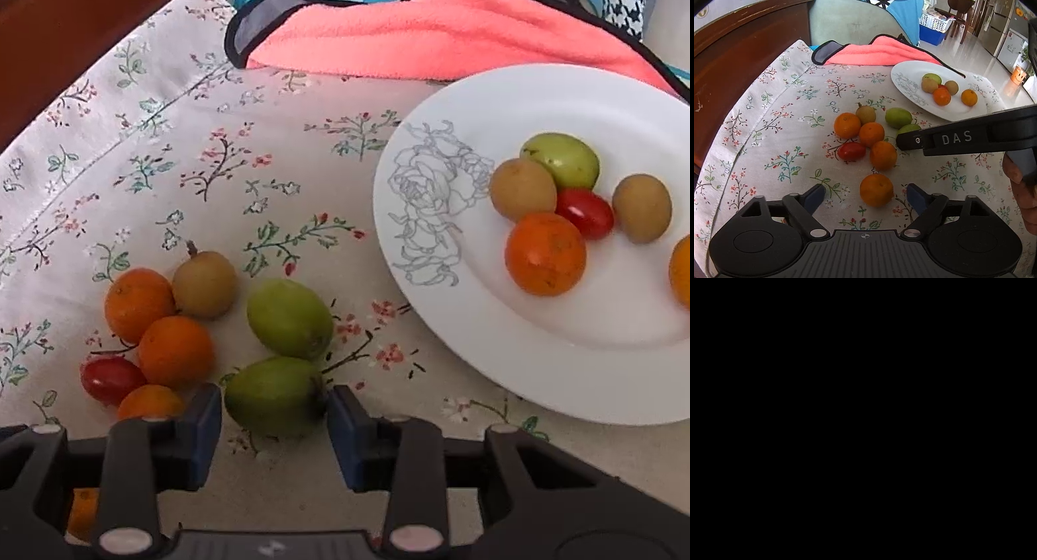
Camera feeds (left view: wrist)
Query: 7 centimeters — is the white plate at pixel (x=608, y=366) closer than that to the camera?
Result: no
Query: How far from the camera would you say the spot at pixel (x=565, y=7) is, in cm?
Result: approx. 24.6 centimeters
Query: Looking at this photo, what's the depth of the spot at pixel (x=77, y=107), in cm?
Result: approx. 29.5 centimeters
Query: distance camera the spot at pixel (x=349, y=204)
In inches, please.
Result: approx. 9.1 inches
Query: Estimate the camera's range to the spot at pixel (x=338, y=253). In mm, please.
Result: approx. 214 millimeters
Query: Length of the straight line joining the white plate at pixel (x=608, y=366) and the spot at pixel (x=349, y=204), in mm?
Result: approx. 136 millimeters
